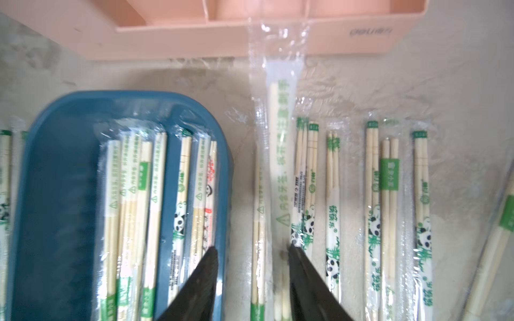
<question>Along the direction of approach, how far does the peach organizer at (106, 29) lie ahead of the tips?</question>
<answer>About 4.9 in</answer>
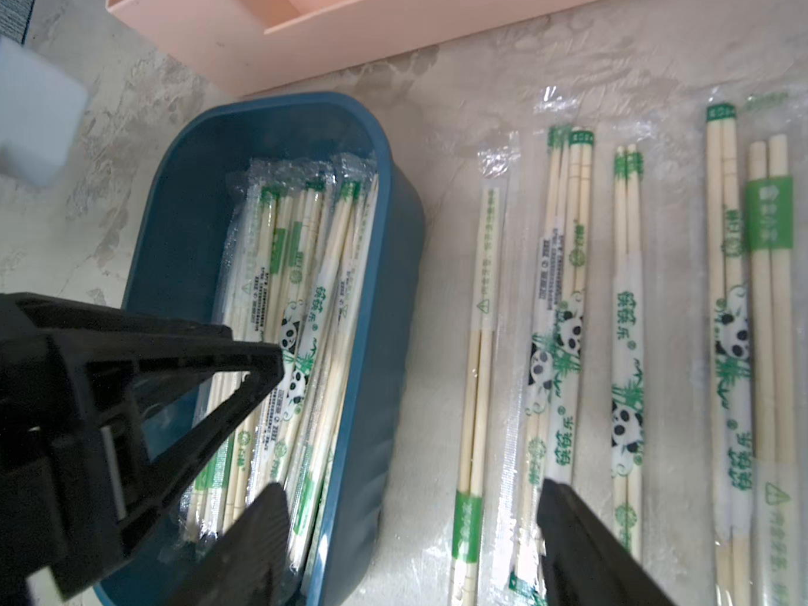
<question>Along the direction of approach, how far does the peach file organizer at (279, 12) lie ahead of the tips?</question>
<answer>About 9.0 in</answer>
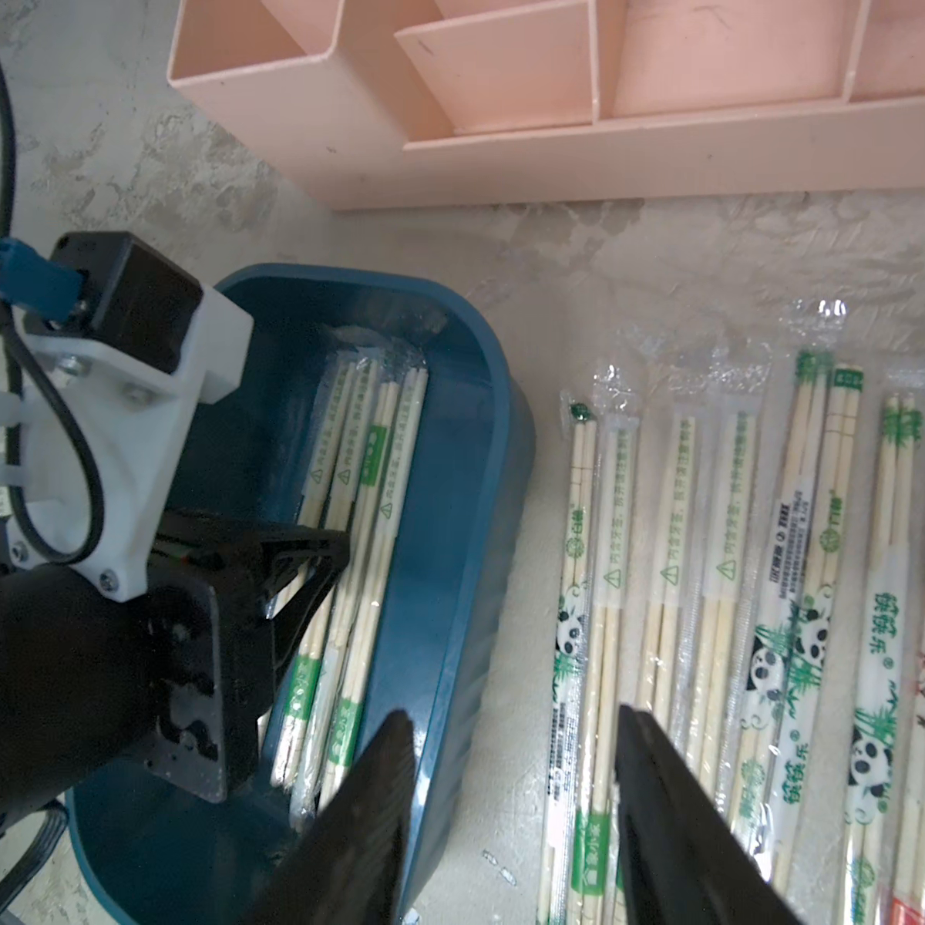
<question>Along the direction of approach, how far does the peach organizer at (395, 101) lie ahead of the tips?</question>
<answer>About 7.1 in</answer>
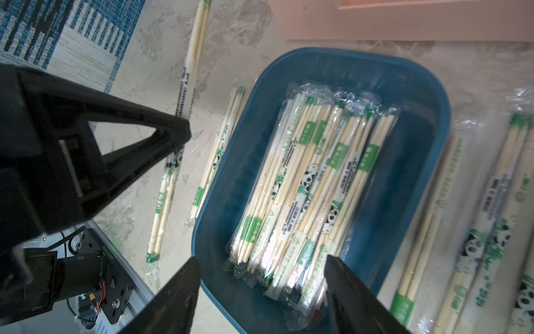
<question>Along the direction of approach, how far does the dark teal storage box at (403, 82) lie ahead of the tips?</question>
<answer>About 4.1 in</answer>
